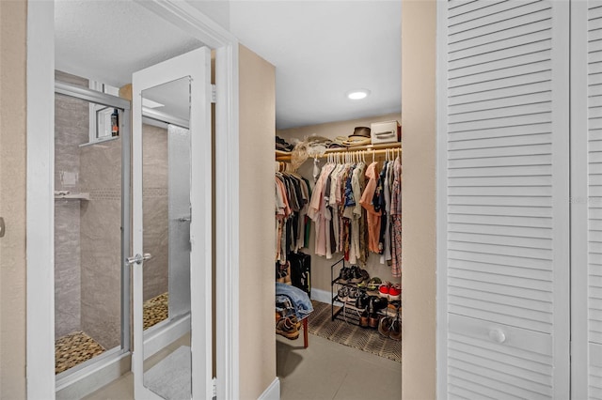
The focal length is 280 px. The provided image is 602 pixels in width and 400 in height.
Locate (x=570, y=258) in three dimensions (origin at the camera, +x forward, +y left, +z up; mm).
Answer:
(776, -752, -164)

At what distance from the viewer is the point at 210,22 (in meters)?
1.28

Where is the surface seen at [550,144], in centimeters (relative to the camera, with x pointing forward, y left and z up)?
(79, -71, 16)

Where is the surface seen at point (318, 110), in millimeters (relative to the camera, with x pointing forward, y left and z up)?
(2854, -179, 922)

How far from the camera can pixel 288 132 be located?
376 centimetres

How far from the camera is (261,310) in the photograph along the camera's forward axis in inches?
68.3

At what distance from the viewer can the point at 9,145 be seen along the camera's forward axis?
705 mm

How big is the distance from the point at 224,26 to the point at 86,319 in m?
2.59

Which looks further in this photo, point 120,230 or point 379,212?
point 379,212

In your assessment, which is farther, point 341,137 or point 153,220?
point 341,137

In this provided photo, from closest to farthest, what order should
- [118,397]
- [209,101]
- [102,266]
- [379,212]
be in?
[209,101], [118,397], [102,266], [379,212]

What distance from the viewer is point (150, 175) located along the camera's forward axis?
1.67 metres

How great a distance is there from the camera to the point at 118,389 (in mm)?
1908

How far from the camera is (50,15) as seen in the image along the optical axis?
30.6 inches

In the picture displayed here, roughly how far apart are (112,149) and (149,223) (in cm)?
90

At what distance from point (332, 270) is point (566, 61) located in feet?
9.16

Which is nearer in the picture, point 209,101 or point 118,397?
point 209,101

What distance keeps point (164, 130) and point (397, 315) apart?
8.13 ft

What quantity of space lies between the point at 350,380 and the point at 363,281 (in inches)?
45.4

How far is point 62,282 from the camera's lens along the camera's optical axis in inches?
90.6

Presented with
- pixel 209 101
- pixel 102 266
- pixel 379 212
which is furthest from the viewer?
pixel 379 212

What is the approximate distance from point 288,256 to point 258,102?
2.14m

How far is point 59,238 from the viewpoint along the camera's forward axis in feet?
7.45
